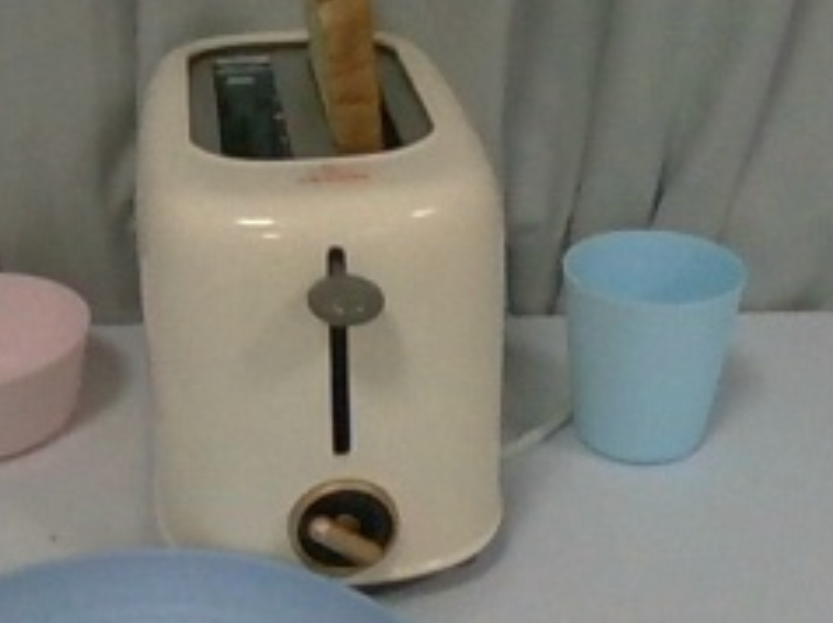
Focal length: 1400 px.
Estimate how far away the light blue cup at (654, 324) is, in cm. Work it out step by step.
True span ≈ 10.2 cm
Endpoints: (654, 232), (654, 460)
Apparent span = 460 − 232 = 228 px
Depth = focal length × true span / apparent span = 1400 × 10.2 / 228 = 62.6 cm
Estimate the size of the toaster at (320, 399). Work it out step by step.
True span ≈ 18.0 cm
Endpoints: (320, 103), (320, 572)
Apparent span = 572 − 103 = 469 px
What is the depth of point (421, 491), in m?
0.503
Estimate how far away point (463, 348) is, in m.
0.488
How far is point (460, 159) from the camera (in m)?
0.488
